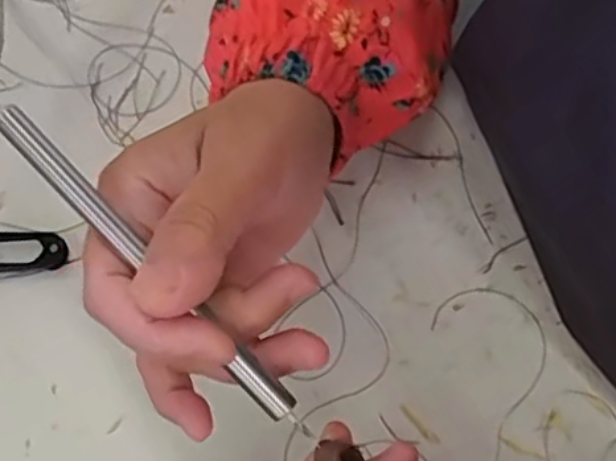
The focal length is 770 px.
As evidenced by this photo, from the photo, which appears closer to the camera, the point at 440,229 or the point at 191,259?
the point at 191,259

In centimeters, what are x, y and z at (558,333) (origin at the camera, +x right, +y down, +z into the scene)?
(11.1, 4.6, 34.1)

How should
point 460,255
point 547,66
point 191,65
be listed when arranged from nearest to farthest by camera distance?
1. point 547,66
2. point 460,255
3. point 191,65

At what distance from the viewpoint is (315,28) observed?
298 mm

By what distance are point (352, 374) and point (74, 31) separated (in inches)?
8.98

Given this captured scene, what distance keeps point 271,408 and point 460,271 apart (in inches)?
5.77

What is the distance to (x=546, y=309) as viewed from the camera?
345 mm

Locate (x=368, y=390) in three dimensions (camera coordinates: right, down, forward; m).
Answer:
(0.027, 0.071, 0.337)

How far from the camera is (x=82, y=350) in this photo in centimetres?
34.9

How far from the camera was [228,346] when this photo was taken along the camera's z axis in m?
0.222

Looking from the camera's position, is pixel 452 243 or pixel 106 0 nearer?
pixel 452 243

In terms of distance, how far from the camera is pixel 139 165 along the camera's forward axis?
0.246 m

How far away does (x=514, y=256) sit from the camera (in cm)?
35.4

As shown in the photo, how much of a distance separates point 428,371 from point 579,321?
0.068m

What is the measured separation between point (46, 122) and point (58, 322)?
10.4 cm

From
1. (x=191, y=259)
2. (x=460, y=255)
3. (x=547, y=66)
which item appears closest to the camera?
(x=191, y=259)

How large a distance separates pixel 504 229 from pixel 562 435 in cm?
9.6

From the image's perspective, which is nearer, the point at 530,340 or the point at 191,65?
the point at 530,340

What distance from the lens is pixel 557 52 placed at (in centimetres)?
26.7

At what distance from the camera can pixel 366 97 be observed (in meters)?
0.316

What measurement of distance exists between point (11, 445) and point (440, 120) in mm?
250

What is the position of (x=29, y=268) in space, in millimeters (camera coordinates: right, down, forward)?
(-131, 18, 360)

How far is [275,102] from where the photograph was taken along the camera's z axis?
0.270 meters
